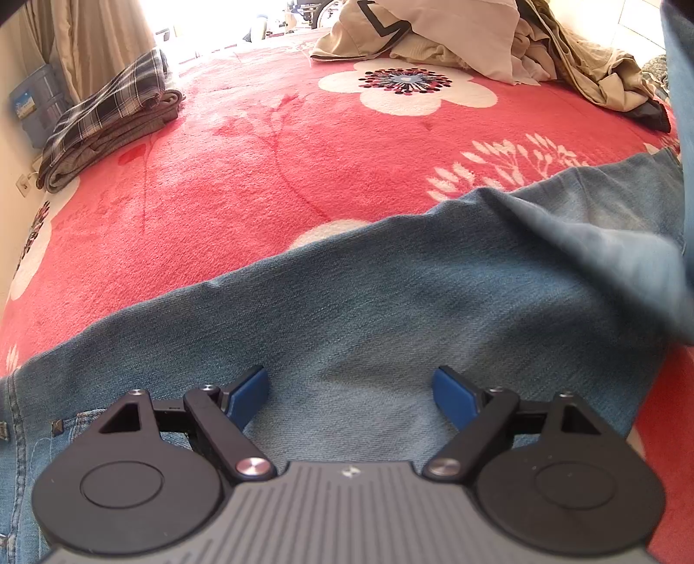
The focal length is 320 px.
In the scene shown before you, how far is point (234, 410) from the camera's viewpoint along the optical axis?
0.331ft

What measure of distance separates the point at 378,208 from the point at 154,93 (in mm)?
349

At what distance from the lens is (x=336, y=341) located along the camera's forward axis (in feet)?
0.50

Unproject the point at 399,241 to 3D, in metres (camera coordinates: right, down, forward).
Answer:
(0.027, -0.030, 0.177)

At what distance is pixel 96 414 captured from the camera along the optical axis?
0.409 feet

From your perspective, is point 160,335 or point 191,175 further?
point 191,175

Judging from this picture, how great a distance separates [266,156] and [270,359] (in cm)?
19.8

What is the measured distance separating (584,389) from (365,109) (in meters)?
0.33

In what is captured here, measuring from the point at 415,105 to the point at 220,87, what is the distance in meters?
0.32

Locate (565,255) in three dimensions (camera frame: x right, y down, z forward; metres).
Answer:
(0.131, -0.024, 0.165)

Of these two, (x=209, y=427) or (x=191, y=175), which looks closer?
(x=209, y=427)

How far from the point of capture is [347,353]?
0.15 metres

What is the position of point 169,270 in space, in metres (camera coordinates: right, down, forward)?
(-0.124, -0.017, 0.199)

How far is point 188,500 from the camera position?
4.7 cm

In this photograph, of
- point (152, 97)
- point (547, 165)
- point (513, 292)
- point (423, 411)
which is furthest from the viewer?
point (152, 97)

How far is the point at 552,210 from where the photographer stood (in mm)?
192

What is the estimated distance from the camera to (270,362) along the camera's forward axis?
5.91 inches

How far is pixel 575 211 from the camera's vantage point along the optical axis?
0.628ft

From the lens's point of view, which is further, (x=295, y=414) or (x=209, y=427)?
(x=295, y=414)

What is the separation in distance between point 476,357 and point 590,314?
74 mm

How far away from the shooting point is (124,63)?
0.94m

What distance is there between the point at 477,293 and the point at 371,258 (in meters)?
0.06

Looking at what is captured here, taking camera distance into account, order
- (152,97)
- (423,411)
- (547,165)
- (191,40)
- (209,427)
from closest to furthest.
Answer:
(209,427) < (423,411) < (547,165) < (152,97) < (191,40)
